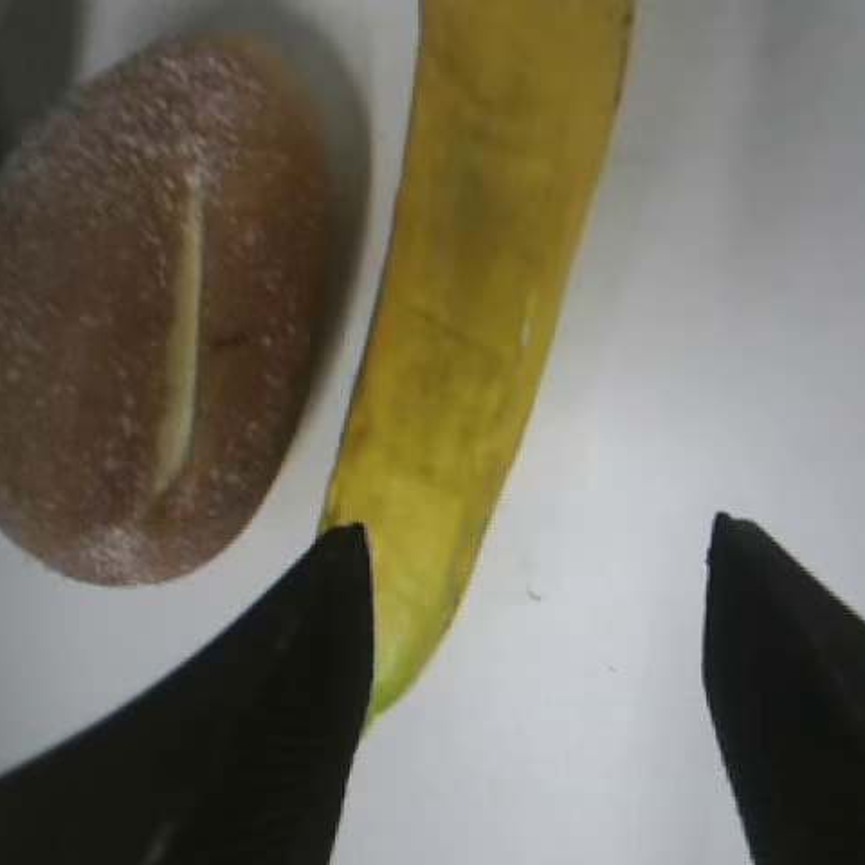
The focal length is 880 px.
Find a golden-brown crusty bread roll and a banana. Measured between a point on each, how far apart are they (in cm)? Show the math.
Golden-brown crusty bread roll: at (146, 256), depth ≈ 15.3 cm
Banana: at (518, 76), depth ≈ 15.3 cm
Difference across the image ≈ 7.1 cm
Depth difference = 15.3 − 15.3 = 0.0 cm
Total distance = √(difference across the image² + depth difference²) = √(7.1² + 0.0²) = 7.1 cm
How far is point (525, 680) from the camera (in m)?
0.23
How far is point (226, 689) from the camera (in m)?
0.08
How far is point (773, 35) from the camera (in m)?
0.19
